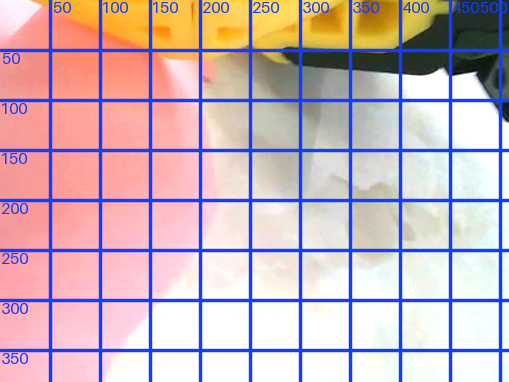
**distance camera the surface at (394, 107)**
Around 7.8 in.

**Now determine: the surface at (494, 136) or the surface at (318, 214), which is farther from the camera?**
The surface at (494, 136) is deeper.

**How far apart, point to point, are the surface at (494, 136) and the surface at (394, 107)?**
I'd say 3.5 in.

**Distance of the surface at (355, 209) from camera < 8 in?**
Yes.

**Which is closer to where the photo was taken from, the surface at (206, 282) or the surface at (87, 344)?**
The surface at (87, 344) is nearer the lens.

